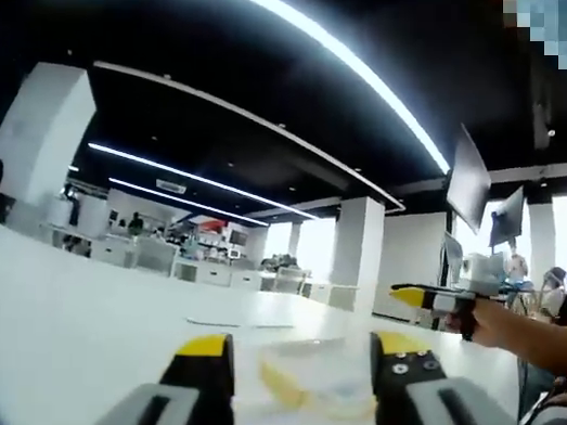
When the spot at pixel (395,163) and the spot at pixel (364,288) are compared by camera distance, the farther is the spot at pixel (364,288).
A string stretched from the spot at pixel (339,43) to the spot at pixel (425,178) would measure 3.25 m.
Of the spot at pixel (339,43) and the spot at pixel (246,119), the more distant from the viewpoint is the spot at pixel (246,119).
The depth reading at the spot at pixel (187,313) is 0.49 m.
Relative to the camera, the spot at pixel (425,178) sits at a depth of 3.71 m.
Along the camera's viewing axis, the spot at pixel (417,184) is 3.95 m out.
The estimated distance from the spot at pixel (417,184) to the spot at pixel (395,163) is 0.93 m.
